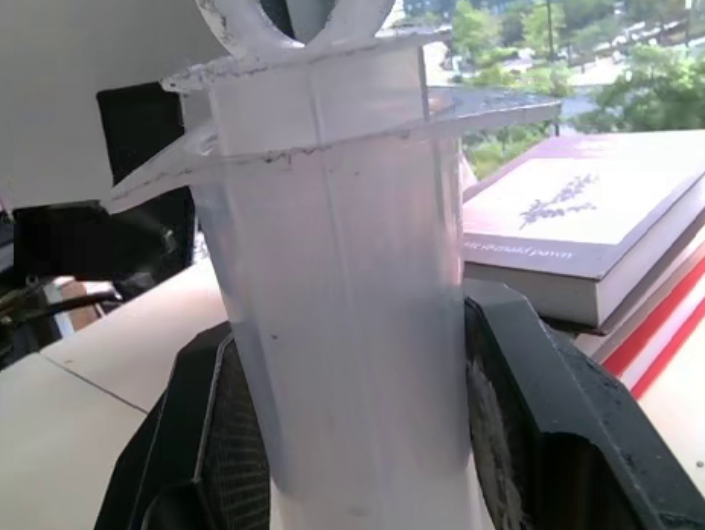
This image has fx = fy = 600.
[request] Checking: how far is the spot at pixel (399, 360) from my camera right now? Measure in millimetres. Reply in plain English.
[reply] Along the camera's viewing axis, the spot at pixel (399, 360) is 79 mm out.
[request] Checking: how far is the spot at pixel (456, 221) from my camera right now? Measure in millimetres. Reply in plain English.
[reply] Along the camera's viewing axis, the spot at pixel (456, 221) is 82 mm out.
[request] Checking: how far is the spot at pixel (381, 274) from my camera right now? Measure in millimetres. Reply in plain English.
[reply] Along the camera's viewing axis, the spot at pixel (381, 274) is 75 mm out.
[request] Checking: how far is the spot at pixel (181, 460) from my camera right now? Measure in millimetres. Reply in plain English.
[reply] Along the camera's viewing axis, the spot at pixel (181, 460) is 63 mm out.
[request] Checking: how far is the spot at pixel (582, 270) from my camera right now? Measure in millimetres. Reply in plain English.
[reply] Along the camera's viewing axis, the spot at pixel (582, 270) is 344 mm out.
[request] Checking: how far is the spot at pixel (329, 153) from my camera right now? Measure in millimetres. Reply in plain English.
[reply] Along the camera's viewing axis, the spot at pixel (329, 153) is 69 mm out.
